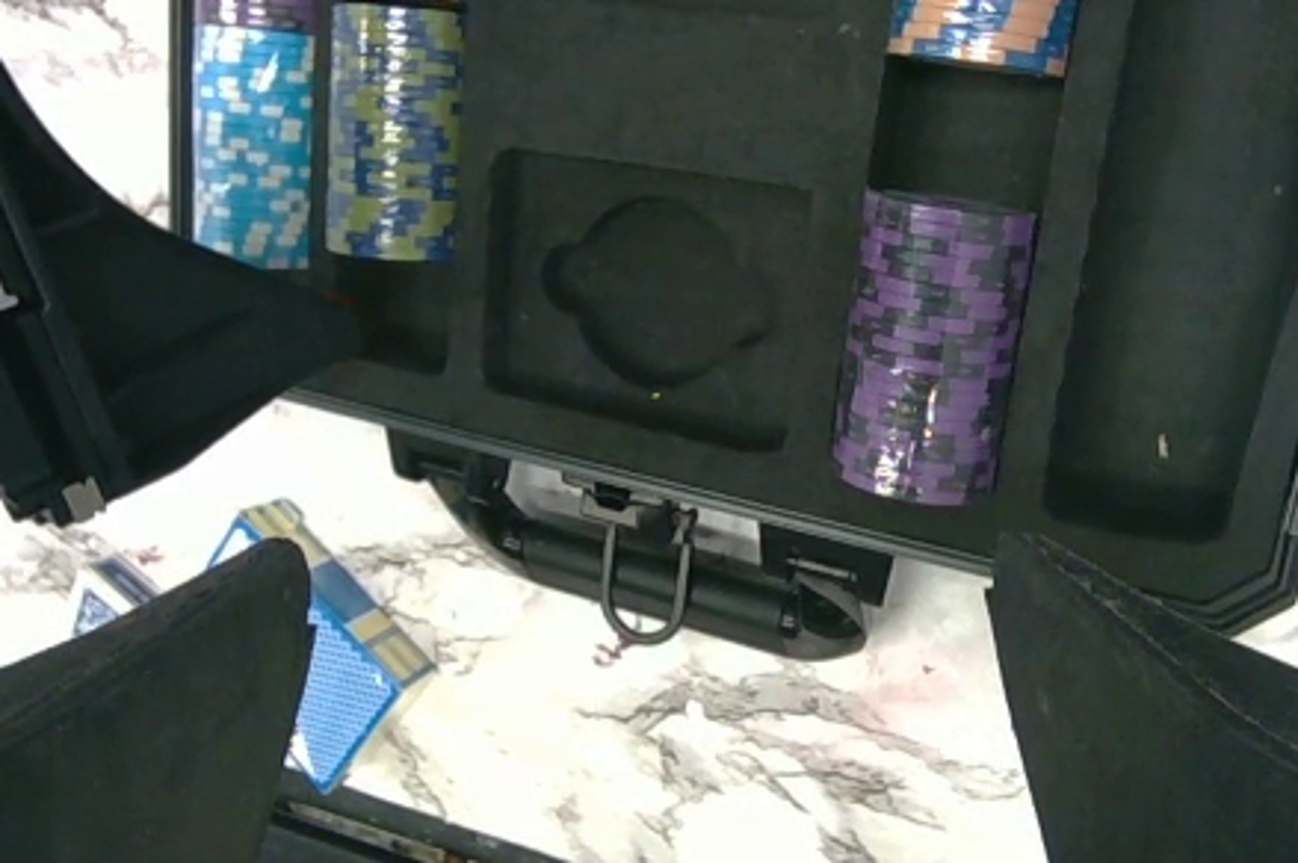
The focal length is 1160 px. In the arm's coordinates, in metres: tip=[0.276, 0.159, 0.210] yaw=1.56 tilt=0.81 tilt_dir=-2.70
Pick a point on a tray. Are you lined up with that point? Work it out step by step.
Tray: pixel (1204, 140)
Where the gripper would land if lowered vertically: (904, 414)
Error right in the image ≈ 0.059 m
Error up in the image ≈ 0.060 m
Image right, in the arm's axes = (cos(yaw), sin(yaw)) = (cos(1.56), sin(1.56)) = (0.011, 1.000)
Image up, in the arm's axes = (-sin(yaw), cos(yaw)) = (-1.000, 0.011)
Move = error right × image right + error up × image up = 0.059 × (0.011, 1.000) + 0.060 × (-1.000, 0.011) = (-0.059, 0.060) m
Goal = tip + move = (0.276, 0.159) + (-0.059, 0.060) = (0.217, 0.219) m
Distance to move = √((-0.059)² + 0.060²) = 0.084 m
Lined up (within 0.02 m)? 0.084 ≥ 0.02, so no
